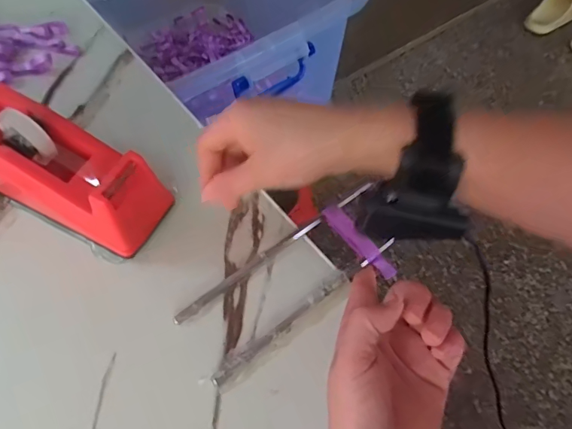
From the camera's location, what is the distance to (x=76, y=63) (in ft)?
1.484

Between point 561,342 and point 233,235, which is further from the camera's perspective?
point 561,342

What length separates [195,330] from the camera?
1.049 ft

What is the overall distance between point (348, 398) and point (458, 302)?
89.1 centimetres

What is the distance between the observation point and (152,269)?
0.346 m

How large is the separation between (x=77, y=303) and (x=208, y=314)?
0.097 metres

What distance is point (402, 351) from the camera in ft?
0.942

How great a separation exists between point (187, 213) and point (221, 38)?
56.1cm

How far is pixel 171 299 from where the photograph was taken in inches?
13.10

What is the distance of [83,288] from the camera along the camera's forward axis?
1.111 ft

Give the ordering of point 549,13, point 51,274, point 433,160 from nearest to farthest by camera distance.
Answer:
point 433,160 → point 51,274 → point 549,13

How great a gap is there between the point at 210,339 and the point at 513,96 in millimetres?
1303

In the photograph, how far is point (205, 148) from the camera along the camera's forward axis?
31.6 centimetres

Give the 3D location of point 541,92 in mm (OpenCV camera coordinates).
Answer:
(709, -339, 1289)

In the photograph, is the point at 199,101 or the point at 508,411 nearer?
the point at 199,101

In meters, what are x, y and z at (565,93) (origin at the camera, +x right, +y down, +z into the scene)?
(0.791, -0.342, 1.316)

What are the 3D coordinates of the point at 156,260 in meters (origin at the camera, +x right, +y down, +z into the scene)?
(-0.098, 0.035, 0.349)

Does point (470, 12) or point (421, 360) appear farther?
point (470, 12)

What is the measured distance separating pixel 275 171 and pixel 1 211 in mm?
237

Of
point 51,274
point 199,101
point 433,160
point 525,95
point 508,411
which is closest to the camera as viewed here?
point 433,160

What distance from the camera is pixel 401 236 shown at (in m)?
0.320

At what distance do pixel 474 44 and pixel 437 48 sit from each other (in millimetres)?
120

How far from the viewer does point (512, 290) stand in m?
1.064
